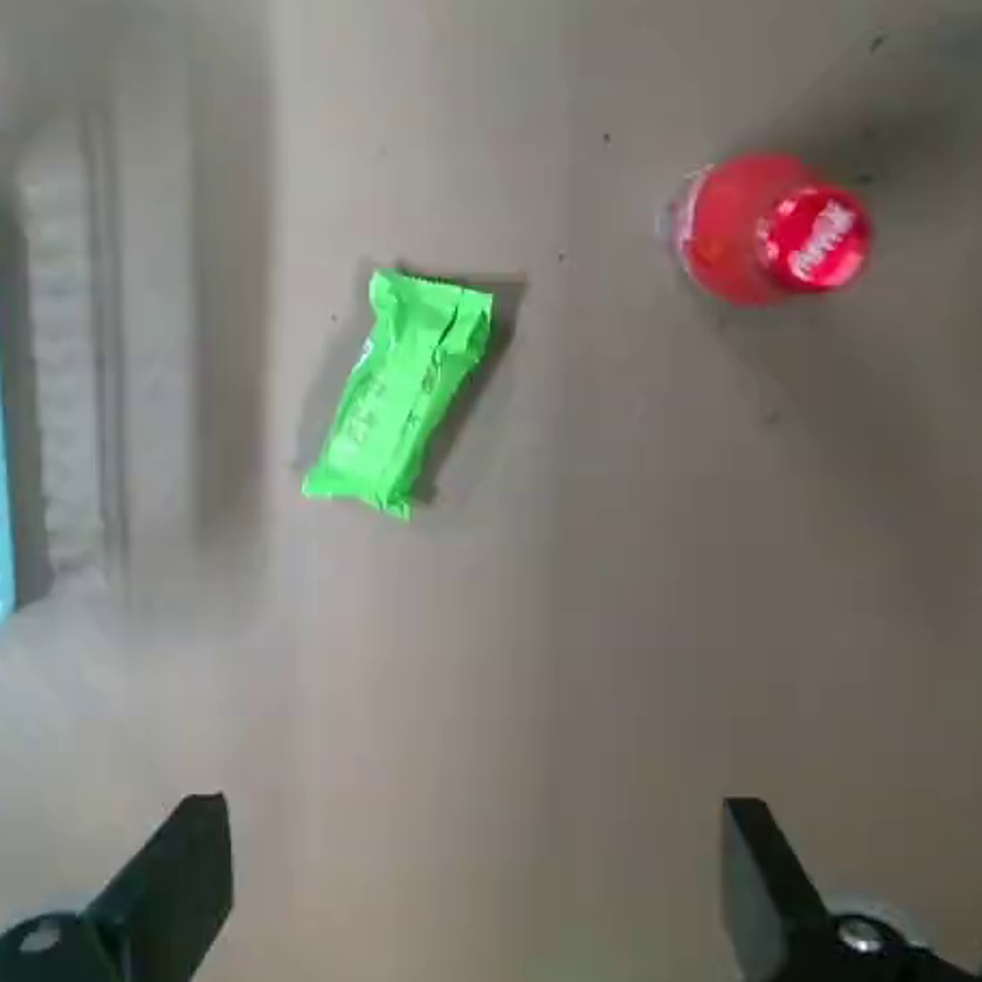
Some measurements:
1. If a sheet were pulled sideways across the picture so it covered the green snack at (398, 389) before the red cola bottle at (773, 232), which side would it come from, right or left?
left
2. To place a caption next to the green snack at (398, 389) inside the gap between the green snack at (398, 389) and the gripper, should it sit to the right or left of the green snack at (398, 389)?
right
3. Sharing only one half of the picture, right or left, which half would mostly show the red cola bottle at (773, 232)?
right
